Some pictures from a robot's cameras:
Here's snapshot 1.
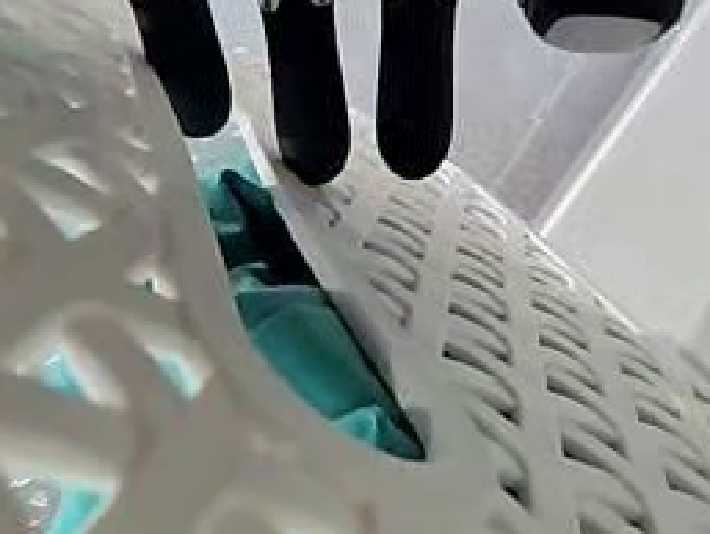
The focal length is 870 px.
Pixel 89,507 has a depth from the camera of sixty-nine millimetres.
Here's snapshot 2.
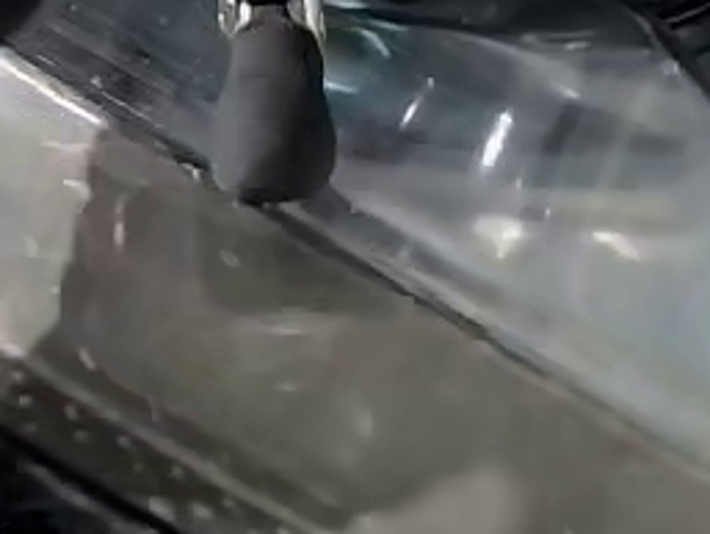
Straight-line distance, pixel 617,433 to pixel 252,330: thirty-eight millimetres.
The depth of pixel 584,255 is one hundred nineteen millimetres.
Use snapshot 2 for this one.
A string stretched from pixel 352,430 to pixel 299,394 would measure six millimetres.
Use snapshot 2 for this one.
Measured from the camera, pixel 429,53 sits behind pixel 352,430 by fifty millimetres.
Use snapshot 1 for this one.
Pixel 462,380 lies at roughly one hundred seventeen millimetres from the camera.
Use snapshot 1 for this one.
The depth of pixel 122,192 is eighty-five millimetres.
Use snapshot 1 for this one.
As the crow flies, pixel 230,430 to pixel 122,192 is twenty-five millimetres.
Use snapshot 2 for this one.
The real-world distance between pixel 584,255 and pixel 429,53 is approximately forty millimetres.
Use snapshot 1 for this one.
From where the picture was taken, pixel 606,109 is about four hundred thirty-eight millimetres away.
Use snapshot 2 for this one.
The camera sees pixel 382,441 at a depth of eighty-five millimetres.
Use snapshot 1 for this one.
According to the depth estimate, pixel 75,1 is one hundred sixty-seven millimetres from the camera.
